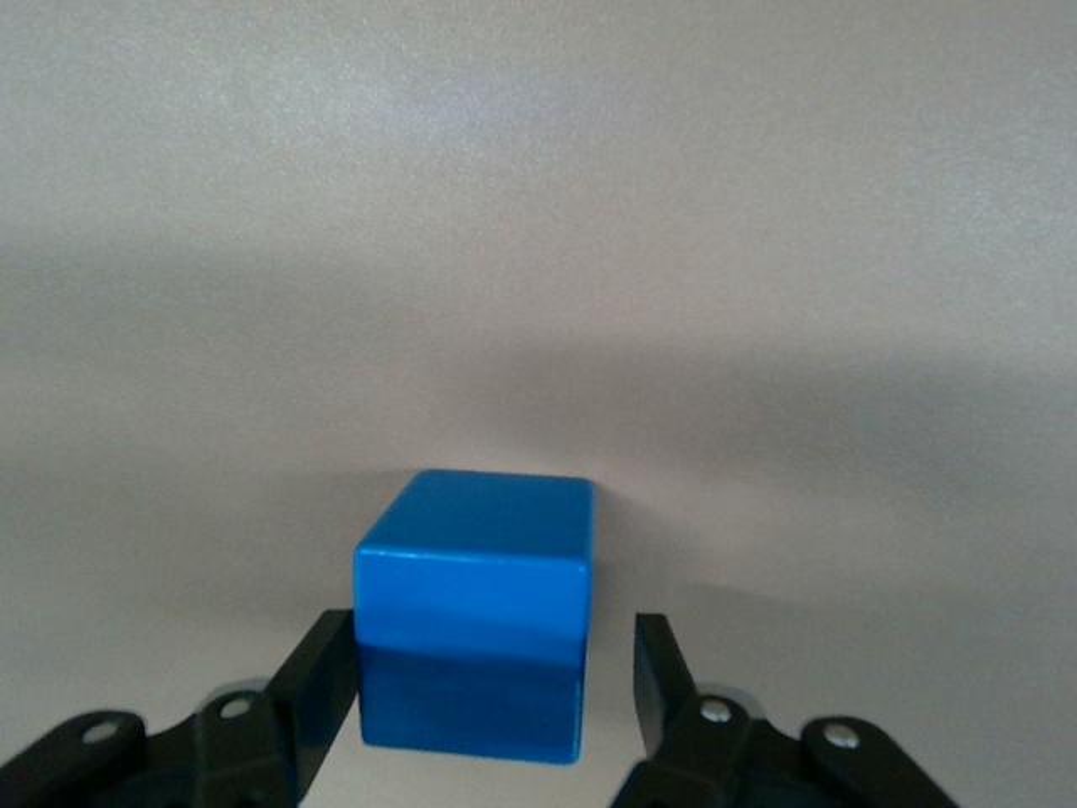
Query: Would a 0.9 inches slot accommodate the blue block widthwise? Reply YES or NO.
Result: NO
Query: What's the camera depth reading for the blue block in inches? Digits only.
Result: 5.1
